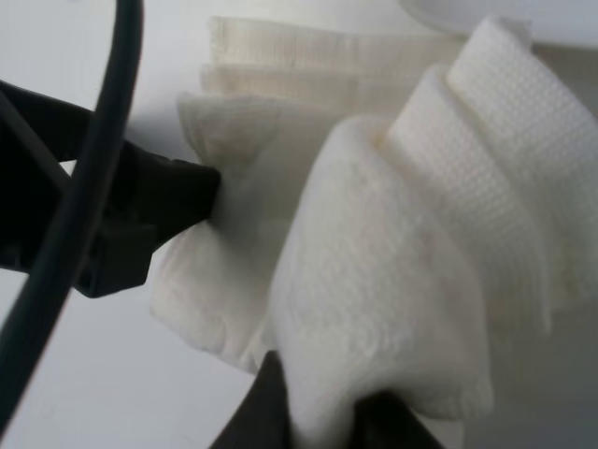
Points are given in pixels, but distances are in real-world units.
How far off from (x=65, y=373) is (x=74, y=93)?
15.3 centimetres

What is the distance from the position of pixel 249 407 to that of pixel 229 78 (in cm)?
16.5

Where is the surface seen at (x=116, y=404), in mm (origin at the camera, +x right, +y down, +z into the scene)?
(-95, 91, 295)

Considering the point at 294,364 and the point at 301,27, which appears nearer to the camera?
the point at 294,364

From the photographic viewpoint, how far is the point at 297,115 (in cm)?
21.5

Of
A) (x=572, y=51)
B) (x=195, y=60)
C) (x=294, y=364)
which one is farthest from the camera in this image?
(x=195, y=60)

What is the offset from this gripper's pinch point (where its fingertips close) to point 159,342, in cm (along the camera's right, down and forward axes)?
(-7.0, 2.5, 15.3)

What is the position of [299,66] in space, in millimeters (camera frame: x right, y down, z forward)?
(-1, -61, 217)

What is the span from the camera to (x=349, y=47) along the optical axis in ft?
0.676

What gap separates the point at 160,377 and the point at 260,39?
0.163m

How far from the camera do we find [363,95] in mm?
204

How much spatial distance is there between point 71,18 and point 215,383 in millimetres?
186

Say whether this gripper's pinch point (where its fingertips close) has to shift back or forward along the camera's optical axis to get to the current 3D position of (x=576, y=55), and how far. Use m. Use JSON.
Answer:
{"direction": "forward", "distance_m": 0.049}

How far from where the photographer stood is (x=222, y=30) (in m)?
0.229

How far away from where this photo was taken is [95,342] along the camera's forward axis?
0.301 meters

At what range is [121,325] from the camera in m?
0.288

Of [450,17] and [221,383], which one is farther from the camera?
[221,383]

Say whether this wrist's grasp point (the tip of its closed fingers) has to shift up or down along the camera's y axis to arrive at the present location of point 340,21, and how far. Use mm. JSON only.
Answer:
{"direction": "up", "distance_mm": 104}

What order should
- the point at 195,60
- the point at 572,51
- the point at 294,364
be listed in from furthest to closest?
the point at 195,60 > the point at 572,51 > the point at 294,364

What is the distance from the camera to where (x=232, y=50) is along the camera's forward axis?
229mm

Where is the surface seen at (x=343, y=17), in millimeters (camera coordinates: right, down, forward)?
(15, -75, 204)

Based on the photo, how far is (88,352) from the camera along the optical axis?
1.003 ft

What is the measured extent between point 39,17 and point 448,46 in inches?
8.33

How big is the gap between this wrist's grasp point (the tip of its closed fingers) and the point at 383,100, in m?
0.112

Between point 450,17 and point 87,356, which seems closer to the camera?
point 450,17

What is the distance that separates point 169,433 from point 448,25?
21.7 cm

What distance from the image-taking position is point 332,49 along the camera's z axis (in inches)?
8.29
